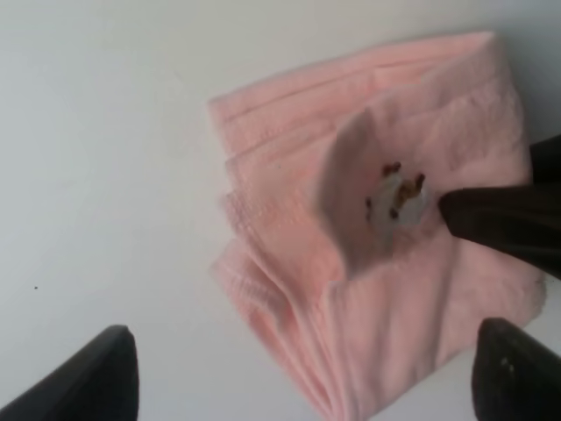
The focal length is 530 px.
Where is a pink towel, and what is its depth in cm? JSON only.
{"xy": [350, 262], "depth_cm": 21.5}
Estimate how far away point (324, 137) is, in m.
0.227
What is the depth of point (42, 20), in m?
0.222
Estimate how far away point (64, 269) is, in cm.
24.9
